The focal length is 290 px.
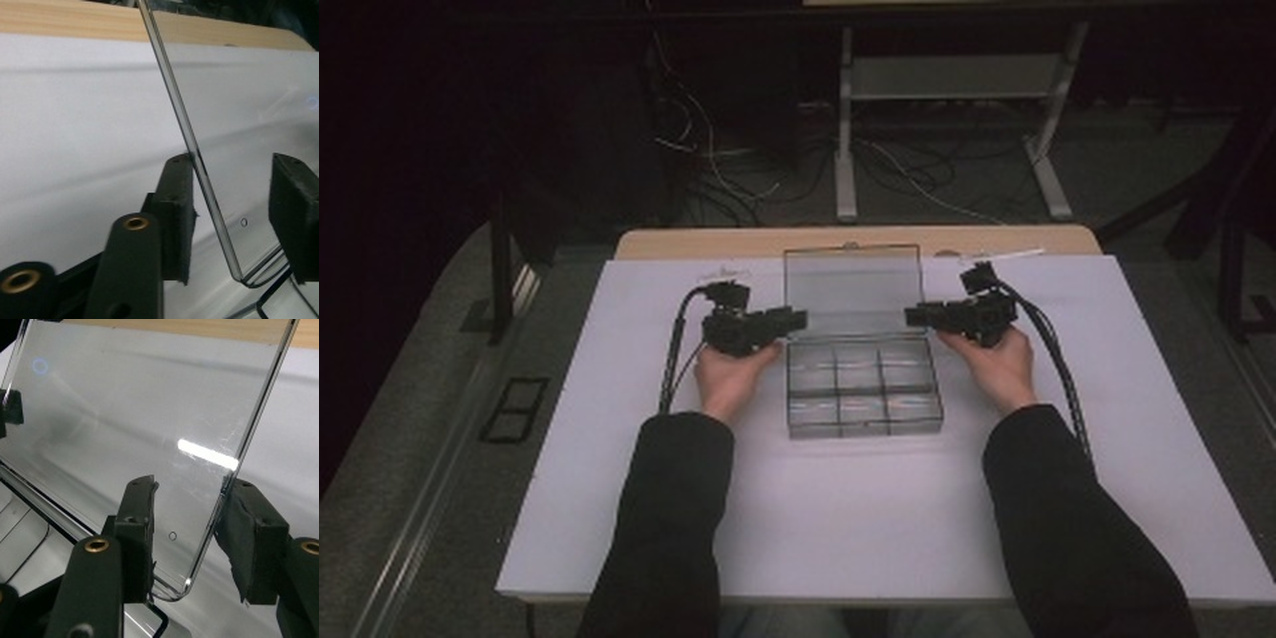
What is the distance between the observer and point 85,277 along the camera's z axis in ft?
0.215

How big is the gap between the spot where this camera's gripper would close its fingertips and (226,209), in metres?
0.013

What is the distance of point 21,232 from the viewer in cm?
12.9

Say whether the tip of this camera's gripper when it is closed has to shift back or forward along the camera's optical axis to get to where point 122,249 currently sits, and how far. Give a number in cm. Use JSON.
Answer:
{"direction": "back", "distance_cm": 4.8}

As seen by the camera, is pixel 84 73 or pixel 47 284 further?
pixel 84 73

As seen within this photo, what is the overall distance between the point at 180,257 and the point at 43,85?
5.88 inches

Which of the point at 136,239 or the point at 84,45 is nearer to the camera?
the point at 136,239

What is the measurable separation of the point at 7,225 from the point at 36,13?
0.208 m

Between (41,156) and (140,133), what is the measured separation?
58mm

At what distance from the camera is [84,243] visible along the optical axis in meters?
0.133

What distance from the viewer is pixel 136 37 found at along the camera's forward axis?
0.301 meters

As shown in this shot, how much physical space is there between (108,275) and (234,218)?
6.3 cm

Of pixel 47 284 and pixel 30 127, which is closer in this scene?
pixel 47 284

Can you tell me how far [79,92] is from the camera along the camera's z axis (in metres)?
0.191

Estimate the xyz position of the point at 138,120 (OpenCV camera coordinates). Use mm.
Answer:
(-13, -26, 193)

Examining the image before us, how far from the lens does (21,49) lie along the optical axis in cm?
19.8

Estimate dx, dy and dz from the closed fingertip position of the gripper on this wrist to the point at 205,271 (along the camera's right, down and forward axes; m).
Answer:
(-0.006, 0.048, 0.030)

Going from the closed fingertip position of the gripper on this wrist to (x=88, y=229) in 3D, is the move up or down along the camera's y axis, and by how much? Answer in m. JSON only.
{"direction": "down", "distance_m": 0.024}

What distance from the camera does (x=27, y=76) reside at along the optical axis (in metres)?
0.185

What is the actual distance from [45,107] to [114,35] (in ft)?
0.484

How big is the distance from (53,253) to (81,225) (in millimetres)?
16

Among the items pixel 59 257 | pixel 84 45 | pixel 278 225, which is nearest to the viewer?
pixel 278 225

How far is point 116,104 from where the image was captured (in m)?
0.196

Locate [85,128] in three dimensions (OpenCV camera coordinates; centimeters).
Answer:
(-4.1, -1.8, 17.5)

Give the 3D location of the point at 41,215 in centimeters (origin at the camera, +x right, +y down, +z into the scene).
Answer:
(-5.0, 2.5, 13.6)

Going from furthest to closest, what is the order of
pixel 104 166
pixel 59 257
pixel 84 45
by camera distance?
1. pixel 84 45
2. pixel 104 166
3. pixel 59 257

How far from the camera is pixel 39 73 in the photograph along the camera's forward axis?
19.0 cm
